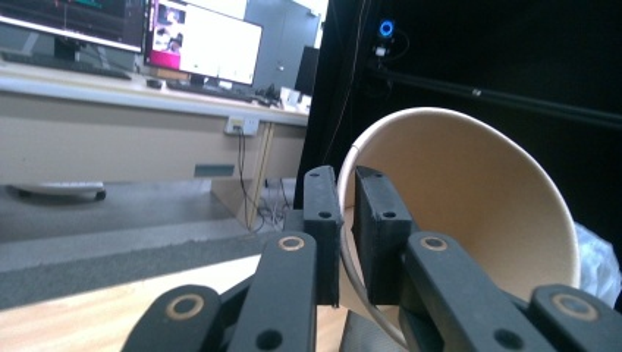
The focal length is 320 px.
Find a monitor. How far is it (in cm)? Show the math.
Pixel: (201, 43)
Edge pixels: (147, 33), (256, 54)
Size in pixels = √((256 - 147)² + (54 - 33)²) = 111 px
Actual size ≈ 59.1 cm
Depth = focal length × actual size / size in pixels = 320 × 59.1 / 111 = 170.4 cm
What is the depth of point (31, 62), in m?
1.265
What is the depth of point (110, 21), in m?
1.464
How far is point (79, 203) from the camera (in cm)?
174.5
